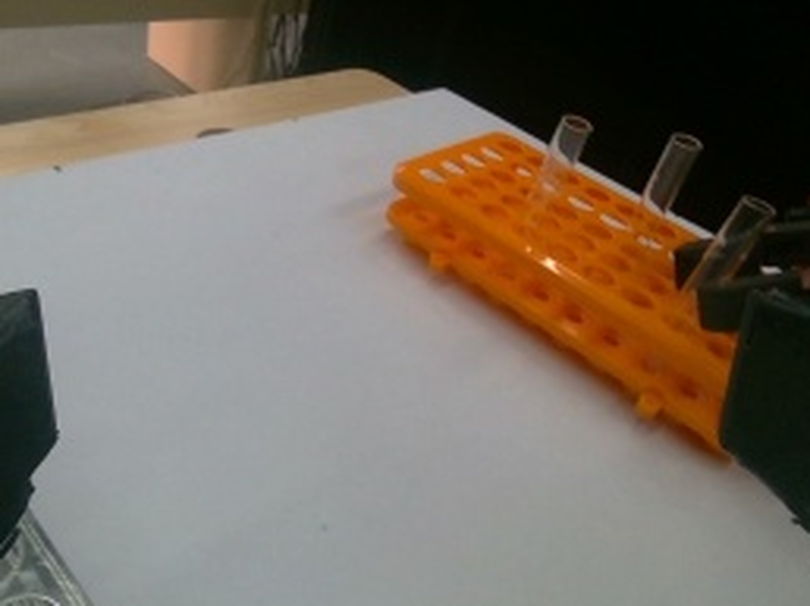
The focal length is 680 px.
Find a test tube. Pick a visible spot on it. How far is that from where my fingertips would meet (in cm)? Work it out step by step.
Where the fingertips would meet: pixel (373, 313), depth ≈ 11.2 cm
Test tube: pixel (733, 246), depth ≈ 30.9 cm
Ahead = object depth - fingertip depth = 30.9 - 11.2 = 19.7 cm
Right of the fingertips ≈ 18.1 cm
Down from the fingertips ≈ -2.7 cm
Total distance = √(ahead² + right² + down²) = √(19.7² + 18.1² + (-2.7)²) = 26.9 cm
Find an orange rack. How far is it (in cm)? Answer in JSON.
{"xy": [588, 293], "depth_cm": 34.4}
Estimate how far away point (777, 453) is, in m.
0.084
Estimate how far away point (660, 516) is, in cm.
30.0
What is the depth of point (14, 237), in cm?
36.4
